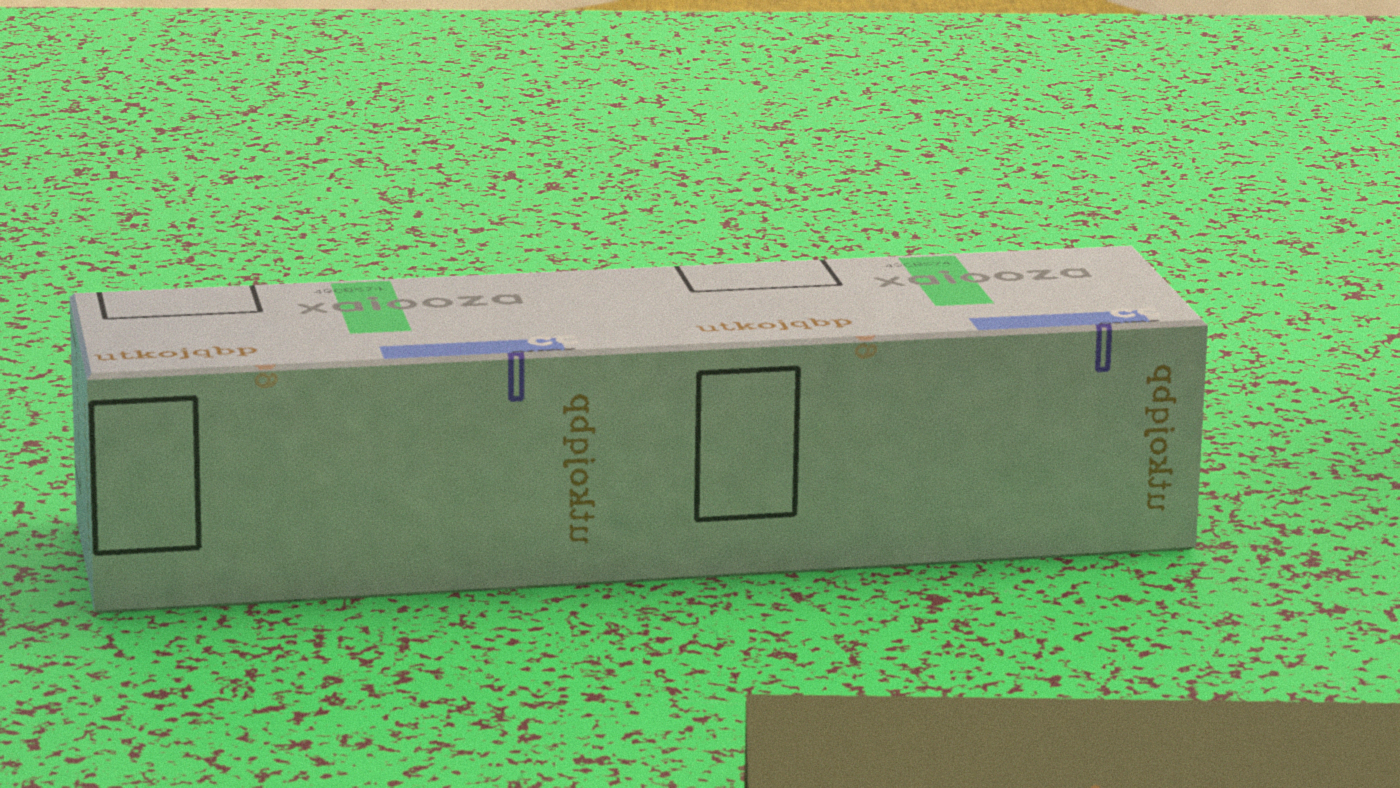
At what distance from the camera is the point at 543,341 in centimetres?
70.5

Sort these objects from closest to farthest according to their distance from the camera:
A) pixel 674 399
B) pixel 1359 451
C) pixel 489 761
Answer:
1. pixel 489 761
2. pixel 674 399
3. pixel 1359 451

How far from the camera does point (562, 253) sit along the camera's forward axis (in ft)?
2.89

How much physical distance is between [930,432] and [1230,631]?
5.7cm

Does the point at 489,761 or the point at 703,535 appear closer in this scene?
the point at 489,761

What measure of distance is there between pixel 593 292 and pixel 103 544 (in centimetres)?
9.1

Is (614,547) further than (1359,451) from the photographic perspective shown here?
No

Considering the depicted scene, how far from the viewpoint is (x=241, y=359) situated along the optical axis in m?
0.69

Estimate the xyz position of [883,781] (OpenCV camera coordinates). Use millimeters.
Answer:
(25, 52, 605)

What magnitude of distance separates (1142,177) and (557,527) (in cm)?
26.2

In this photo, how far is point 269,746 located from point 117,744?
0.072ft

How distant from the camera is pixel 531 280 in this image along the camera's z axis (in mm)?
734

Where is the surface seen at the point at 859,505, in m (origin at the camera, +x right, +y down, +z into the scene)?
(0.025, 0.018, 0.718)

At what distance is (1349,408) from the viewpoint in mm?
800

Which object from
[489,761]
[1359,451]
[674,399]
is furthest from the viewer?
[1359,451]

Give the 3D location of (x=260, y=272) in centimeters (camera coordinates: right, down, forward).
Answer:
(-8.4, -2.3, 86.6)

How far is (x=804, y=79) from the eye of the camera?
1005 millimetres

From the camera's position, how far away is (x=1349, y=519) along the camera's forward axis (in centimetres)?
74.8

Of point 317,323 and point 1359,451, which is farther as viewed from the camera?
point 1359,451

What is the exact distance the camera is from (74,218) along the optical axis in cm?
89.7

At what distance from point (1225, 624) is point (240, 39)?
1.294 feet

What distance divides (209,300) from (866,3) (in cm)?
416.5

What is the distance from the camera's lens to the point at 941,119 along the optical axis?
97.6 cm
